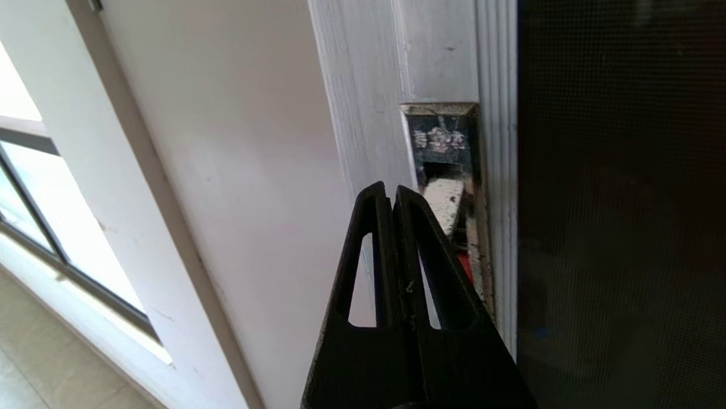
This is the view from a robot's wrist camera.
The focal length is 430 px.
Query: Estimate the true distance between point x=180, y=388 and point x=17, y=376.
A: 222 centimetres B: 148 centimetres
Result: B: 148 centimetres
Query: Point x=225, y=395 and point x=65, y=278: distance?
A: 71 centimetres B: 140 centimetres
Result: B: 140 centimetres
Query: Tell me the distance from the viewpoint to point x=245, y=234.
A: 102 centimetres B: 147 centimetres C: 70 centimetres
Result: C: 70 centimetres
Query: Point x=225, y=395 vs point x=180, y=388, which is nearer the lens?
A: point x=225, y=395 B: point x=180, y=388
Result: A: point x=225, y=395
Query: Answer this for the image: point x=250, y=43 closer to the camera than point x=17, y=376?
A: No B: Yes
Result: B: Yes
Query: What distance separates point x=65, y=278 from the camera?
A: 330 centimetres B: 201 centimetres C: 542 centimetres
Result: B: 201 centimetres
